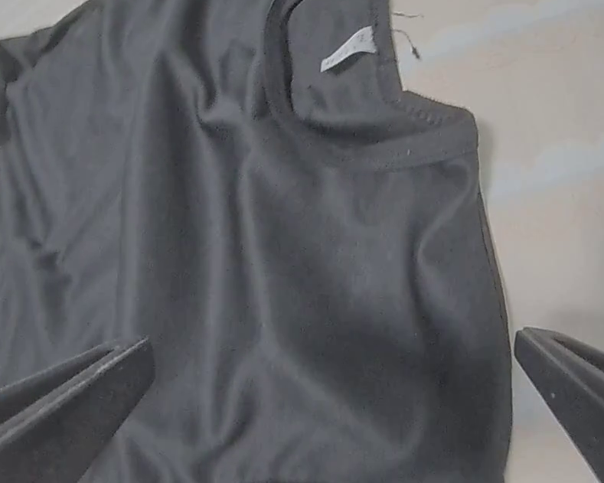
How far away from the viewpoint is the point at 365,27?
0.605 ft

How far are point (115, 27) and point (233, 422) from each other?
31.8cm

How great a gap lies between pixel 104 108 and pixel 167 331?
0.594 feet

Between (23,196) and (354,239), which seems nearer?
(354,239)

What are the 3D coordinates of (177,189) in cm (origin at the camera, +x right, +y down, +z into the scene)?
(-6.8, -2.7, 21.3)

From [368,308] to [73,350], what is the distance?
0.177m

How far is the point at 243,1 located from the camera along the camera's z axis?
22.9 cm

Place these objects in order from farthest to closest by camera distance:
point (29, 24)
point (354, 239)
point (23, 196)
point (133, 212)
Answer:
1. point (29, 24)
2. point (23, 196)
3. point (133, 212)
4. point (354, 239)

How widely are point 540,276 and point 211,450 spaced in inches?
5.94

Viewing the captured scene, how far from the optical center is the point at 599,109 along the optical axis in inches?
5.07

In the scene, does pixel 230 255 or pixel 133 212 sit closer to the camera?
pixel 230 255

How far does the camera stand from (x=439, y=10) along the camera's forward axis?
169 millimetres

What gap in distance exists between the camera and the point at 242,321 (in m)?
0.178

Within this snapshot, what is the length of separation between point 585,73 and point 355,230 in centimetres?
12.0

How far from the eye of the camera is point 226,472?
6.56 inches

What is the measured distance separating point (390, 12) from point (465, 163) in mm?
96

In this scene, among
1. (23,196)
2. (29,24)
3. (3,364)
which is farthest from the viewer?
(29,24)

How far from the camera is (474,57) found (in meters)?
0.157

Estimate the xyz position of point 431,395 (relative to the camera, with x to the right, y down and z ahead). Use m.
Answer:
(0.044, 0.055, 0.136)

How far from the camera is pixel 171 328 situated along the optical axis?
192 mm

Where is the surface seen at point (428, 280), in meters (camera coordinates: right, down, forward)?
(0.047, 0.016, 0.147)

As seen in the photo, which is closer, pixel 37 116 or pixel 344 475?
pixel 344 475

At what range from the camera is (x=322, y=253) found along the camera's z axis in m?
0.168
